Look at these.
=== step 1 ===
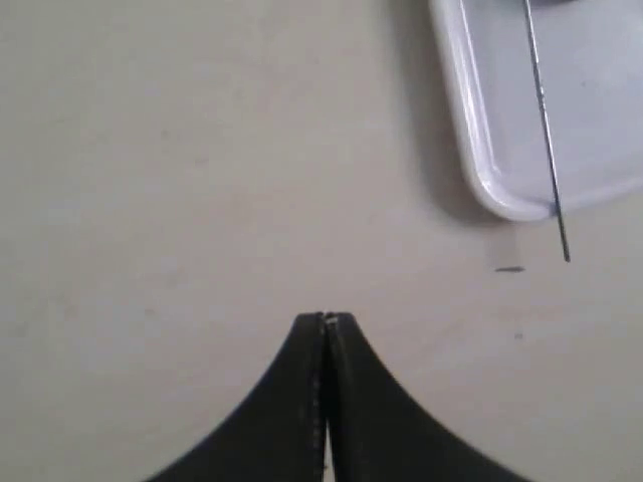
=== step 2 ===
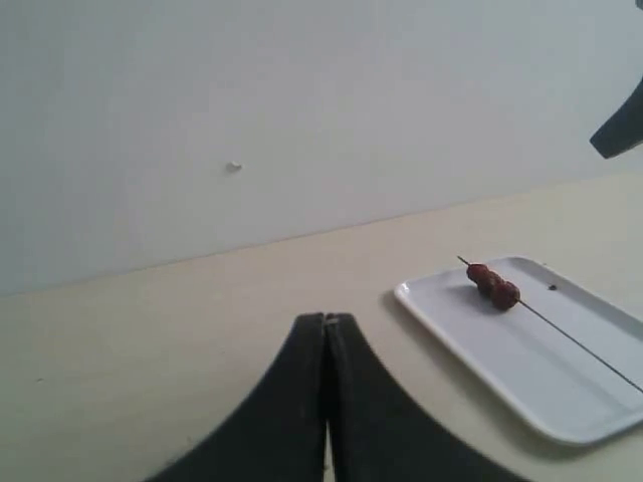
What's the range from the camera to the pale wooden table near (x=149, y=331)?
about 532 millimetres
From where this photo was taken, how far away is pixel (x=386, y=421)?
about 72 millimetres
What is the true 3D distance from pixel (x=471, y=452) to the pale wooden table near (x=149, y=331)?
about 517 millimetres
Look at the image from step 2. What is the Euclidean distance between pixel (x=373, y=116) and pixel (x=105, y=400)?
about 509 millimetres
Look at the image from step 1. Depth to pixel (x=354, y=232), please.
about 218 millimetres
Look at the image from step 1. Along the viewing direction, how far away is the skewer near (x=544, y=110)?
about 223 millimetres
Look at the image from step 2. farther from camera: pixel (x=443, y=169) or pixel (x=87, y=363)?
pixel (x=443, y=169)
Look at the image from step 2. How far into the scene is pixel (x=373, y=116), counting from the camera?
about 737 millimetres
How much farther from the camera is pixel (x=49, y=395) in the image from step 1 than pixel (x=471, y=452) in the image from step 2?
143 millimetres
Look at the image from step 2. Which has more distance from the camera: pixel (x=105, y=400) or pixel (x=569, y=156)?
pixel (x=569, y=156)
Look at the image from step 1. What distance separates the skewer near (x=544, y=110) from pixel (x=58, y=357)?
about 234 millimetres
